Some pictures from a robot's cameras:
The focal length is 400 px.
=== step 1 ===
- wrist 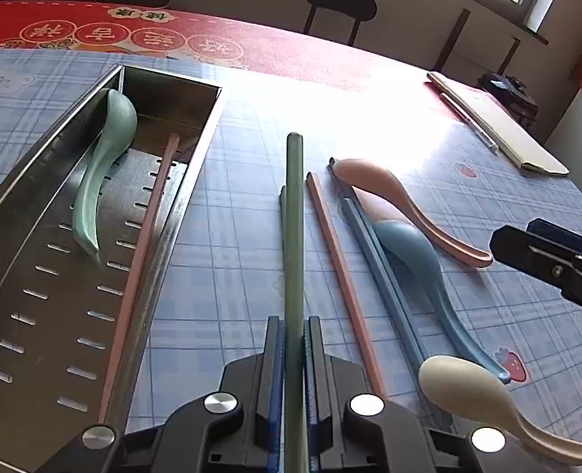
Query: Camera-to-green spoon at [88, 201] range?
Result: 203 mm
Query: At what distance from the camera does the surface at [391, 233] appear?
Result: 269 mm
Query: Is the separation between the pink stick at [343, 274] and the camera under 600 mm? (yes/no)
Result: Yes
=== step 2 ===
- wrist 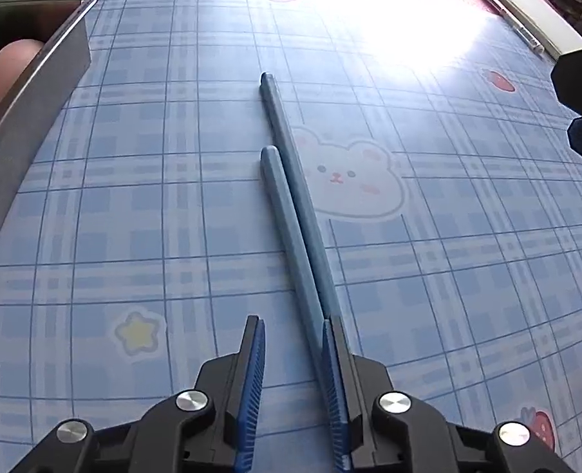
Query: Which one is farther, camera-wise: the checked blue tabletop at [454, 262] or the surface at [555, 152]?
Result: The surface at [555, 152]
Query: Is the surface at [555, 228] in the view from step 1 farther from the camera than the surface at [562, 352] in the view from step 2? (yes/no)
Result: Yes
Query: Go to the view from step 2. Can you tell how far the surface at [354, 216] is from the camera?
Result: 167 mm
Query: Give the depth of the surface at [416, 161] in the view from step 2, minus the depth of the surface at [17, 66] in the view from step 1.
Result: -106 mm
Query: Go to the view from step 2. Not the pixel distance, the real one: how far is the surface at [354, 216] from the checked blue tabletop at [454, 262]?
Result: 50 mm
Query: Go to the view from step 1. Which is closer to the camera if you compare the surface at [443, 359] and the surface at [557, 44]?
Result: The surface at [443, 359]
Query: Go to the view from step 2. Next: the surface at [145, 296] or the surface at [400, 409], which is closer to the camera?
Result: The surface at [400, 409]
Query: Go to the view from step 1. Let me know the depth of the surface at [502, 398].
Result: 176 mm
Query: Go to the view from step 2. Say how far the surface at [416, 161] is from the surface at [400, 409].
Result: 145 mm
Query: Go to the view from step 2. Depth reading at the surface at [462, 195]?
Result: 187 mm
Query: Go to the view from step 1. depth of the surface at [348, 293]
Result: 230 mm
